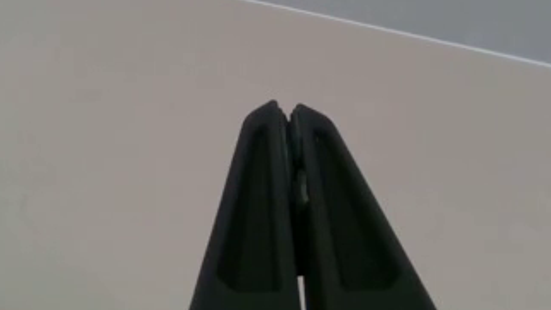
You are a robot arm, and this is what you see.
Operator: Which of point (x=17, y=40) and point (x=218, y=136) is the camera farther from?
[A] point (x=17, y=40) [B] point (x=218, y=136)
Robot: A
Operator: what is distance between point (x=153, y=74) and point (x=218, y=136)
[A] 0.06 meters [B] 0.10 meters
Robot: B
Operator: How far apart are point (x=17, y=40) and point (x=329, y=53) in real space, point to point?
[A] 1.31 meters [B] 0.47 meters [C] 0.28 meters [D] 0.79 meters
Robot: C
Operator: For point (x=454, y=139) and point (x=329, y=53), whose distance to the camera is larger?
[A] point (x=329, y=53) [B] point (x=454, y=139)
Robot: A
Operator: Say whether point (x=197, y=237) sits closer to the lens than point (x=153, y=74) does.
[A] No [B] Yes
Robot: B
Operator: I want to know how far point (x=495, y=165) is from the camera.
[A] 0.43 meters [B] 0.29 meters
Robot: A
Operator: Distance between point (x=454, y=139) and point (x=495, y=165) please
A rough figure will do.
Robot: 0.04 meters
